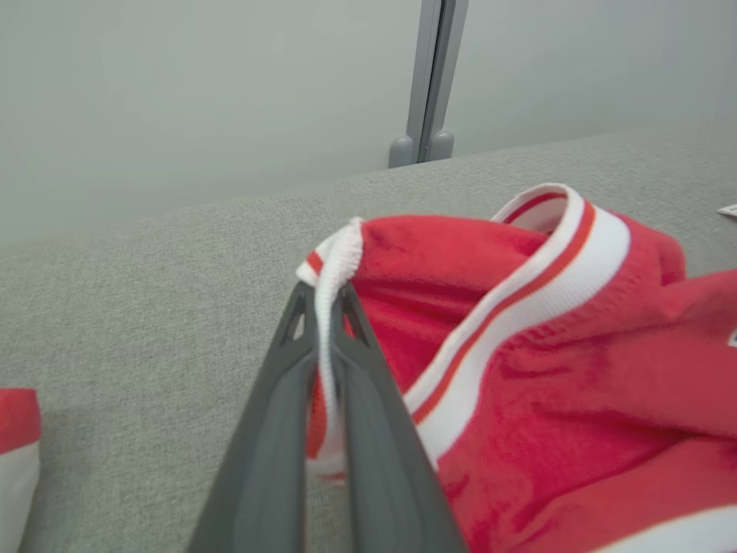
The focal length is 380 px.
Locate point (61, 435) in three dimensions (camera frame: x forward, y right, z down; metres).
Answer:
(0.148, -0.131, 0.068)

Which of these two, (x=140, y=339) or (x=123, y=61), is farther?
(x=123, y=61)

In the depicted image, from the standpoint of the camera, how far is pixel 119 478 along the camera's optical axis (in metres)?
0.138

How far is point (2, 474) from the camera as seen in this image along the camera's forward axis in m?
0.103

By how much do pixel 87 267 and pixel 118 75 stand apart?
0.323 m

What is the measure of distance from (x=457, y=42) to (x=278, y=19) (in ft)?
0.810

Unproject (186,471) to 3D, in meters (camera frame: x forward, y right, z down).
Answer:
(0.141, -0.071, 0.076)

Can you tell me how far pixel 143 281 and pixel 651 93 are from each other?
2.739ft

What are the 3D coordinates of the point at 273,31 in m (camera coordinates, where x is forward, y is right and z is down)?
(0.434, -0.113, -0.297)

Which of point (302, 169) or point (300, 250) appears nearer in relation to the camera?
point (300, 250)

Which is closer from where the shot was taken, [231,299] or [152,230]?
[231,299]

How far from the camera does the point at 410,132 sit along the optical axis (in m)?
0.587

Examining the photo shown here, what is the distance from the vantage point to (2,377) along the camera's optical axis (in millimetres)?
167

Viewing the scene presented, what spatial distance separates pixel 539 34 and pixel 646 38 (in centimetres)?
19.3

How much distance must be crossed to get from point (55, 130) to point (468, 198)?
514mm

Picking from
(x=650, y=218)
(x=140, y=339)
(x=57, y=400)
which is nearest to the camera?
(x=57, y=400)

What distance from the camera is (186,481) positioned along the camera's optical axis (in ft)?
0.456

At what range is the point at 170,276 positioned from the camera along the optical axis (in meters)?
0.219

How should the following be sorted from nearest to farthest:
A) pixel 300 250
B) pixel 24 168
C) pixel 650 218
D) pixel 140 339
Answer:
1. pixel 140 339
2. pixel 300 250
3. pixel 650 218
4. pixel 24 168

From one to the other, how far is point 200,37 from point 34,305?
0.368 meters

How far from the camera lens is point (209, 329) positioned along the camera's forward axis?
19.0 centimetres

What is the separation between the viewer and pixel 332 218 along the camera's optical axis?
0.860ft

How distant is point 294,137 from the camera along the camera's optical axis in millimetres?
537
